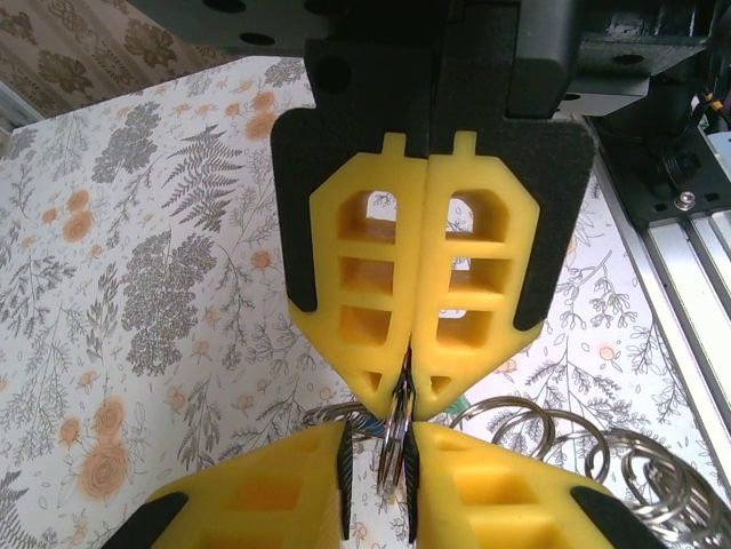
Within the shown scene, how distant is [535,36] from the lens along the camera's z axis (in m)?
0.063

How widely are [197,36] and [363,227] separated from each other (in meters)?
0.047

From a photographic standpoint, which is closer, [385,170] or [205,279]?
[385,170]

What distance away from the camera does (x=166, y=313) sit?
413 mm

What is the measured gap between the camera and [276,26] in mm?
75

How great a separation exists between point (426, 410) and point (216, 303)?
0.340 metres

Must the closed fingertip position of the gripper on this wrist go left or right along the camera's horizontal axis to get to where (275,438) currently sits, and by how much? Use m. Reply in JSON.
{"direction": "left", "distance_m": 0.072}

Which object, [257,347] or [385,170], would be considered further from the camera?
[257,347]

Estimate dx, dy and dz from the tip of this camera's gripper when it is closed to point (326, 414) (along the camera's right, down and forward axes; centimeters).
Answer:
(-3.4, 6.9, 23.5)

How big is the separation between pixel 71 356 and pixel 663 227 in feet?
1.720

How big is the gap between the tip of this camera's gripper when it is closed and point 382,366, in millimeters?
15

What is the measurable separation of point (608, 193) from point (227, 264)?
33.6cm

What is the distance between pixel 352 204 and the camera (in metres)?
0.081

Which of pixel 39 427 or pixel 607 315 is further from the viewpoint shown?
pixel 39 427

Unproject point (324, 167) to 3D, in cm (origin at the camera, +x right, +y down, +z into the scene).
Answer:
(-0.7, -1.8, 7.4)

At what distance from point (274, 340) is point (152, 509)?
12.43 inches

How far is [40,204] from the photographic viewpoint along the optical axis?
1.770ft

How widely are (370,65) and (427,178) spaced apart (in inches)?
0.77

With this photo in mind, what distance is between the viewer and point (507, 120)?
6.7 centimetres

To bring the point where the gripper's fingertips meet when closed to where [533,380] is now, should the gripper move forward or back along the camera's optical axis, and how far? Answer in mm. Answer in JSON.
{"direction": "forward", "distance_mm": 211}

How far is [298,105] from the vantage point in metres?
0.498

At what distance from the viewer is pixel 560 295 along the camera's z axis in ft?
1.071

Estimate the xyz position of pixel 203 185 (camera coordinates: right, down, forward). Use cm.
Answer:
(-17.9, -9.6, 47.9)

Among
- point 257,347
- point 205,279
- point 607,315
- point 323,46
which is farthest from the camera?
point 205,279

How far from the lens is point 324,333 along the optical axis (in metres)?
0.091

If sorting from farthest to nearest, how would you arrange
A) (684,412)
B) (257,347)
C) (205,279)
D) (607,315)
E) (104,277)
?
(104,277) → (205,279) → (257,347) → (607,315) → (684,412)

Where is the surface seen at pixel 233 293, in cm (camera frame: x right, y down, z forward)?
(-12.3, 1.6, 40.4)
